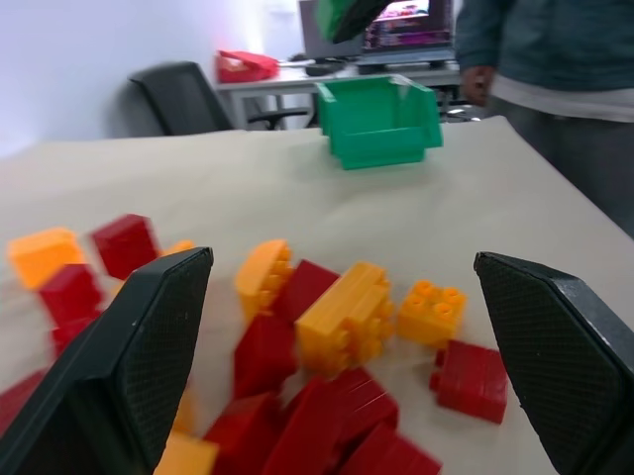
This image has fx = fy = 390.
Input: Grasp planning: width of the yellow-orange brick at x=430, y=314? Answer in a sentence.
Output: Side to side, the width of the yellow-orange brick at x=430, y=314 is about 34 mm.
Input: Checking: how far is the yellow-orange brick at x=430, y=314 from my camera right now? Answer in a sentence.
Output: The camera's distance to the yellow-orange brick at x=430, y=314 comes out to 226 mm.
